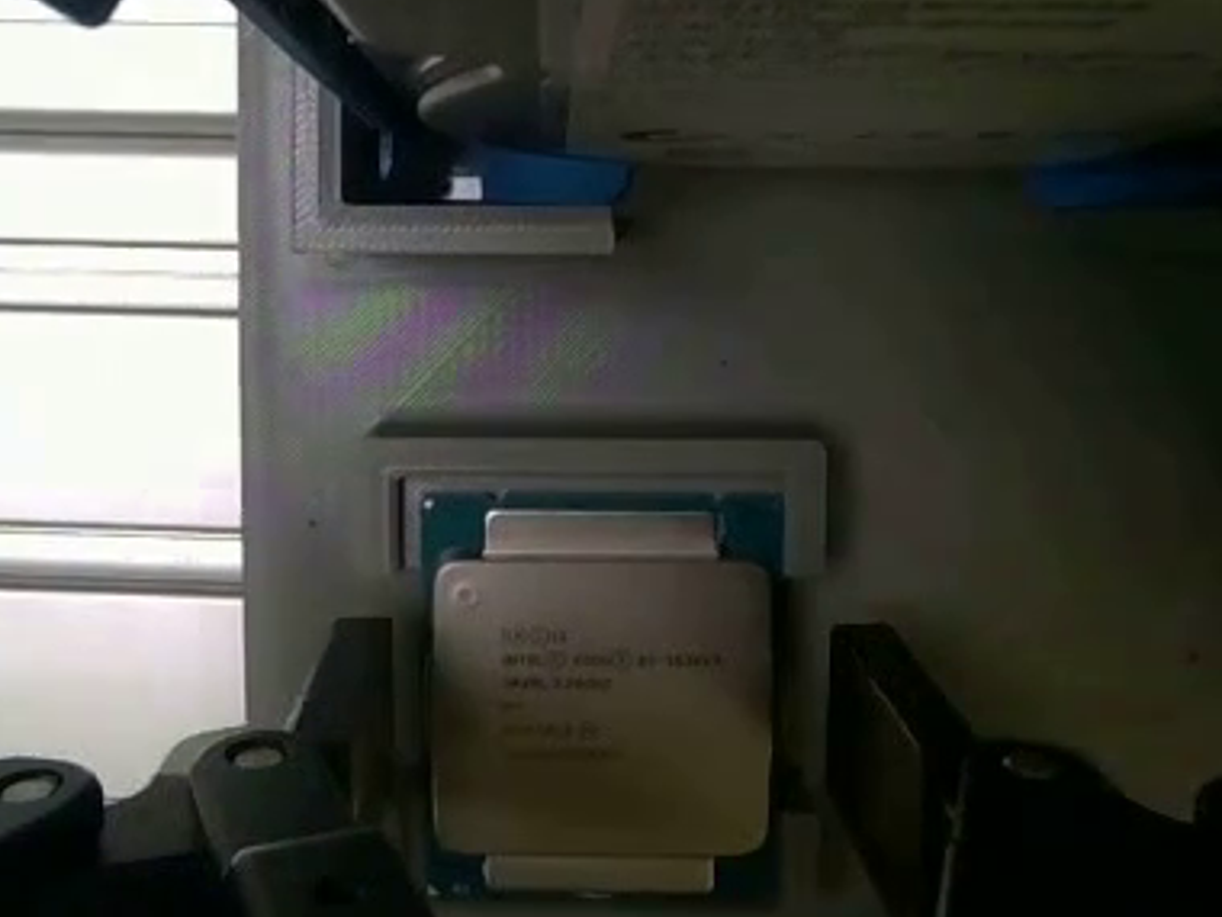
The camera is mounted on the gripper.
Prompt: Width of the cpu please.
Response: 4.3 centimetres

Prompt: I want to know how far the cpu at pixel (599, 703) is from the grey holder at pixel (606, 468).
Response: 2.8 centimetres

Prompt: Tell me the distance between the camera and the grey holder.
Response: 15.8 centimetres

